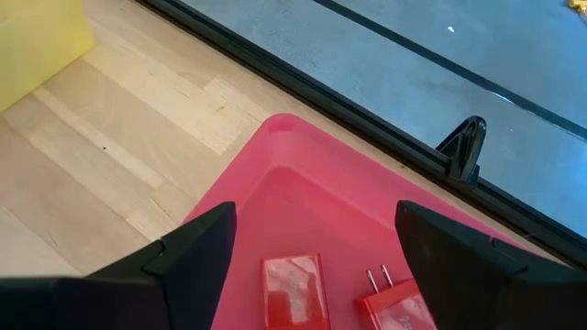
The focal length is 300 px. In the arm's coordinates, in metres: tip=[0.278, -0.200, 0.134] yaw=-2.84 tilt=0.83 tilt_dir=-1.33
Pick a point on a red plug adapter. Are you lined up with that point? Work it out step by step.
Red plug adapter: at (392, 310)
Where the gripper would land if it went straight down: (295, 265)
Error right in the image ≈ 0.070 m
Error up in the image ≈ -0.029 m
Image right, in the arm's axes = (cos(yaw), sin(yaw)) = (cos(-2.84), sin(-2.84)) = (-0.955, -0.297)
Image up, in the arm's axes = (-sin(yaw), cos(yaw)) = (0.297, -0.955)
Move = error right * image right + error up * image up = 0.070 * (-0.955, -0.297) + (-0.029) * (0.297, -0.955) = (-0.075, 0.007) m
New position = tip + move = (0.278, -0.200) + (-0.075, 0.007) = (0.203, -0.193) m
Distance to move = sqrt((-0.075)^2 + 0.007^2) = 0.075 m
Lined up (within 0.02 m)? 0.075 >= 0.02, so no
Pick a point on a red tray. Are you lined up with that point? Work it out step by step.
Red tray: at (316, 196)
Where the gripper would land if it went straight down: (295, 265)
Error right in the image ≈ 0.021 m
Error up in the image ≈ 0.065 m
Image right, in the arm's axes = (cos(yaw), sin(yaw)) = (cos(-2.84), sin(-2.84)) = (-0.955, -0.297)
Image up, in the arm's axes = (-sin(yaw), cos(yaw)) = (0.297, -0.955)
Move = error right * image right + error up * image up = 0.021 * (-0.955, -0.297) + 0.065 * (0.297, -0.955) = (-0.001, -0.068) m
New position = tip + move = (0.278, -0.200) + (-0.001, -0.068) = (0.277, -0.268) m
Distance to move = sqrt((-0.001)^2 + (-0.068)^2) = 0.068 m
Lined up (within 0.02 m)? 0.068 >= 0.02, so no
